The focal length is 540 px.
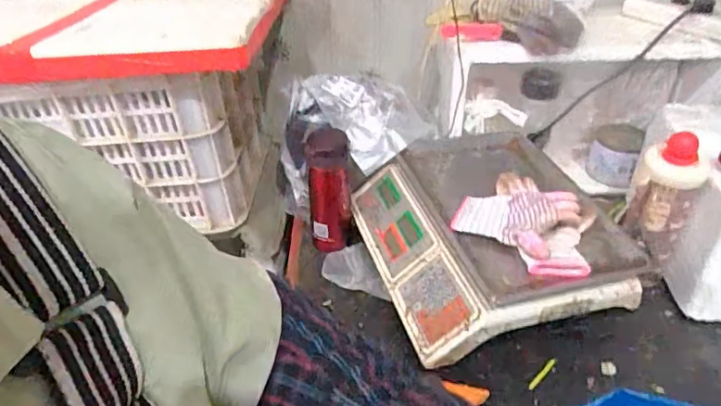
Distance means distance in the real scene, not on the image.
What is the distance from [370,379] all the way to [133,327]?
14.2cm

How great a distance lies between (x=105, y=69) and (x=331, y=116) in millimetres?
329

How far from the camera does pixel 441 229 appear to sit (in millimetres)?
735

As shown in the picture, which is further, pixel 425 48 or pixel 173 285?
pixel 425 48

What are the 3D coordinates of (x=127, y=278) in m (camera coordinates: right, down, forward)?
(-0.098, 0.032, 0.225)

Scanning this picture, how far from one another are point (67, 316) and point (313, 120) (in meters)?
0.69

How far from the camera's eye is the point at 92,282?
0.21 metres

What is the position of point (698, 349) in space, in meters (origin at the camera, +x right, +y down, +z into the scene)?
(0.461, 0.201, 0.732)

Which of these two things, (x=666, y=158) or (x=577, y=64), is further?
(x=577, y=64)

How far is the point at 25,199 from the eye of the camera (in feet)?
0.68

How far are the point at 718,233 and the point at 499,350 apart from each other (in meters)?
0.31

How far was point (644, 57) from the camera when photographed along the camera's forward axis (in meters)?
0.84

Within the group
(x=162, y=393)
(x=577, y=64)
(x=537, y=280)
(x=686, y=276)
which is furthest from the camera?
(x=577, y=64)

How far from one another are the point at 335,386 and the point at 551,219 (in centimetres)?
47.8

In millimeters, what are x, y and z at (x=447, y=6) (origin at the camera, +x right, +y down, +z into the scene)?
(142, -322, 881)

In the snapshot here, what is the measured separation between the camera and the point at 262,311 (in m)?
0.33

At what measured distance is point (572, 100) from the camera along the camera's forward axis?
2.985ft

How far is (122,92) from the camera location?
72.5 cm

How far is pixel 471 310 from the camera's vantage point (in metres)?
0.65

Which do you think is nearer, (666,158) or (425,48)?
(666,158)

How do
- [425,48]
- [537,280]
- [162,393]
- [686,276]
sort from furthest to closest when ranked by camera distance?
[425,48], [686,276], [537,280], [162,393]

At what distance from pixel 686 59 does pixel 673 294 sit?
37.4 centimetres

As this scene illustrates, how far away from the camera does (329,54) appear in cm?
118.9
